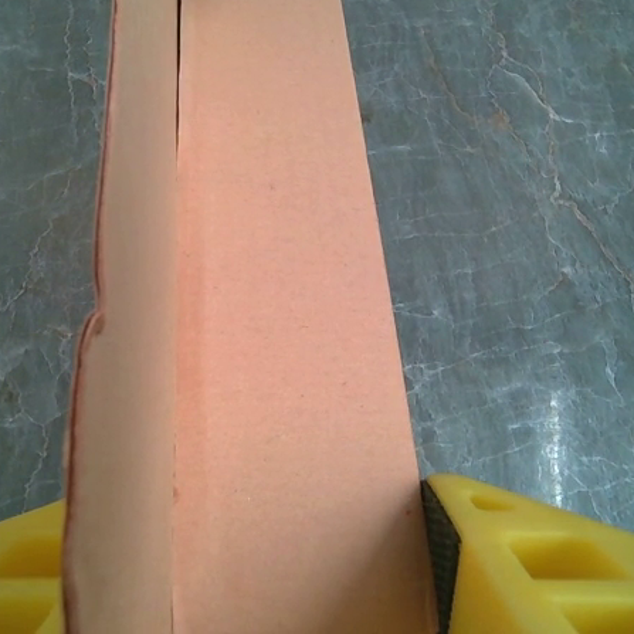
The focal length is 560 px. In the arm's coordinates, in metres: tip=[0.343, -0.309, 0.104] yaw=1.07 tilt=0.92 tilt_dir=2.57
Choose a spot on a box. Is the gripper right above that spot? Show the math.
Box: pixel (271, 308)
Going straight down, the gripper lands at: (299, 501)
Offset right in the image ~ -0.006 m
Offset up in the image ~ 0.029 m
Image right, in the arm's axes = (cos(yaw), sin(yaw)) = (cos(1.07), sin(1.07)) = (0.480, 0.877)
Image up, in the arm's axes = (-sin(yaw), cos(yaw)) = (-0.877, 0.480)
Move = offset right * image right + offset up * image up = -0.006 * (0.480, 0.877) + 0.029 * (-0.877, 0.480) = (-0.028, 0.009) m
New position = tip + move = (0.343, -0.309) + (-0.028, 0.009) = (0.315, -0.300) m
Distance to move = sqrt((-0.028)**2 + 0.009**2) = 0.029 m
Lined up (within 0.02 m)? 0.029 >= 0.02, so no
